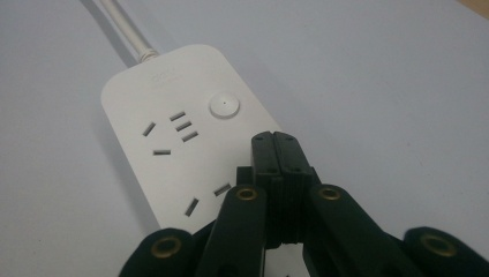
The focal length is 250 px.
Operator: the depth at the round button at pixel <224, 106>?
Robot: 122 millimeters
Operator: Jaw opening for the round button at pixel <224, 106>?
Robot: 15 millimeters
